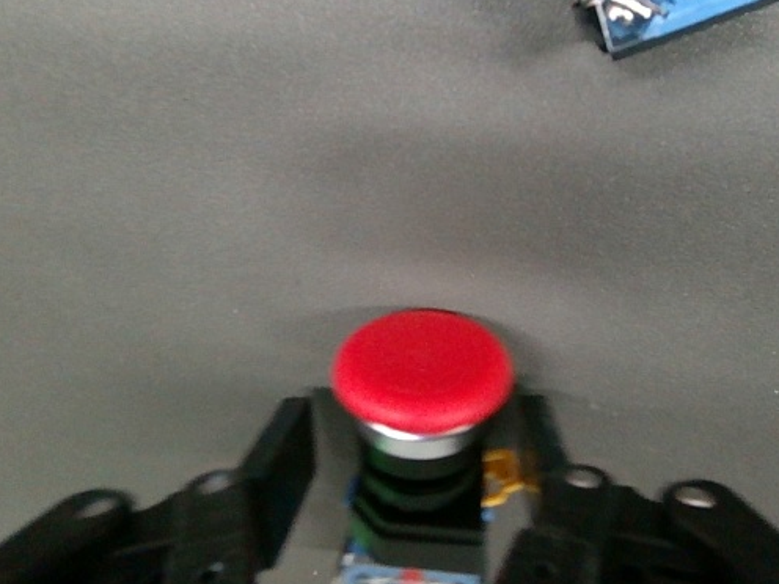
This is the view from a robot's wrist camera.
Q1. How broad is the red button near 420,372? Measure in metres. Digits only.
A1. 0.039

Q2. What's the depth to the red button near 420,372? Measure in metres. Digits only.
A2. 0.129

